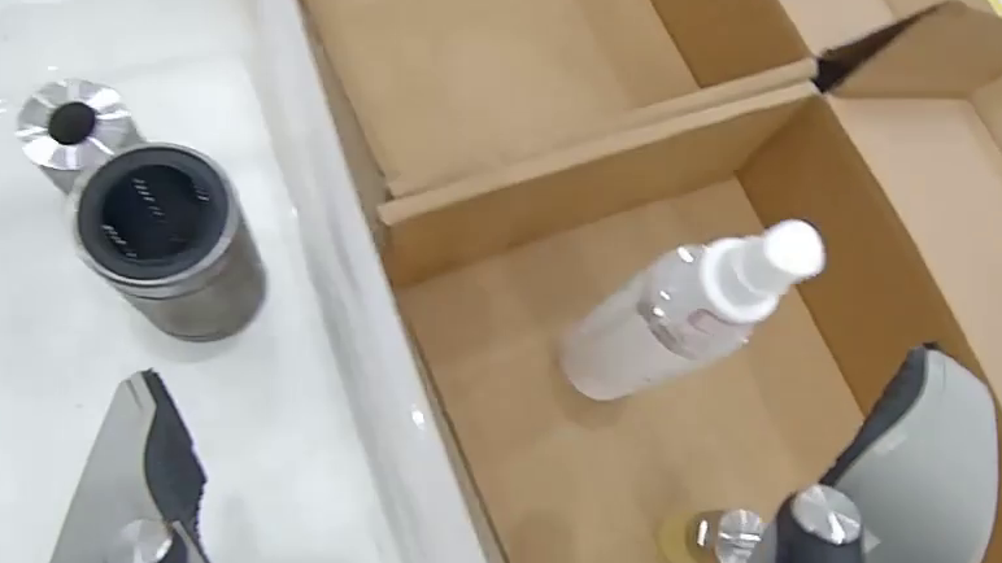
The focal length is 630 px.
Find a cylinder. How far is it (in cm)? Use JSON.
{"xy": [158, 226], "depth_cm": 22.5}
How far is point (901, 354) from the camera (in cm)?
28.4
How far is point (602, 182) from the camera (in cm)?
26.9
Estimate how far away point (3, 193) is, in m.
0.257
